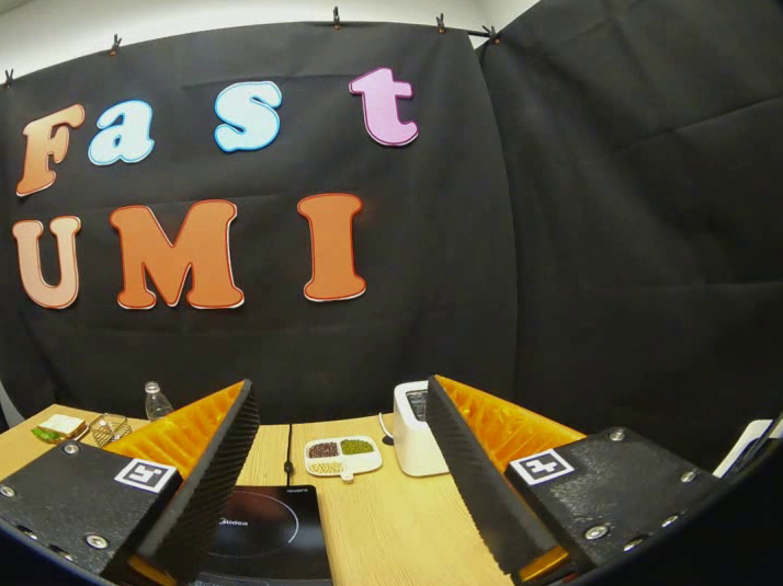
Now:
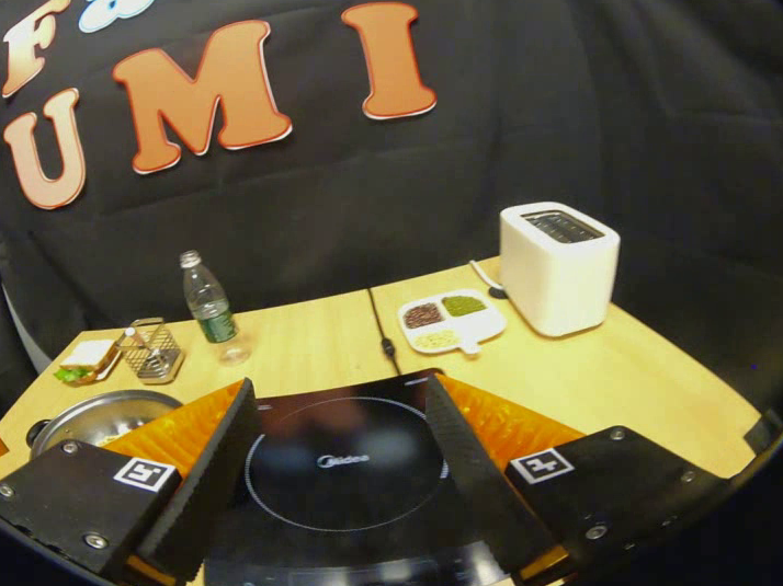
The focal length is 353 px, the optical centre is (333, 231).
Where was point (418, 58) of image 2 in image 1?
[355, 249]
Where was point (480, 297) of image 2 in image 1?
[372, 442]
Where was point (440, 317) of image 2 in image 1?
[336, 453]
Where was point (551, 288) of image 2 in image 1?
[410, 446]
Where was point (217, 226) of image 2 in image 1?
[177, 359]
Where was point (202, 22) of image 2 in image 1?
[185, 189]
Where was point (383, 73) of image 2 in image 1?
[324, 262]
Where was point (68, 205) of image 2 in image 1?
[60, 309]
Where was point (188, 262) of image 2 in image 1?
[150, 389]
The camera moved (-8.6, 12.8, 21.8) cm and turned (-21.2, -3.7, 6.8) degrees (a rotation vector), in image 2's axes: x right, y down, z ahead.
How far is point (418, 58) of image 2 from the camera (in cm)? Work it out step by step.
In image 1: (355, 249)
Lens distortion: too large to triangulate
Depth by eye ≈ 70.9 cm
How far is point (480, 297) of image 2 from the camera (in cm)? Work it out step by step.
In image 1: (372, 442)
Lens distortion: too large to triangulate
Depth by eye ≈ 59.1 cm
